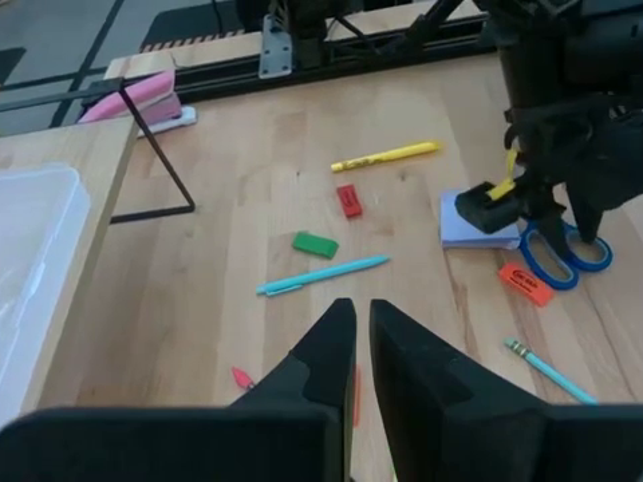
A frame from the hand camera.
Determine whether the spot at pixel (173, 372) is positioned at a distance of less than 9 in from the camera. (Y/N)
N
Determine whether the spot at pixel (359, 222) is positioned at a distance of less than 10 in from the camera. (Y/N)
N
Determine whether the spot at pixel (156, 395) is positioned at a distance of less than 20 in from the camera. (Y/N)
Y
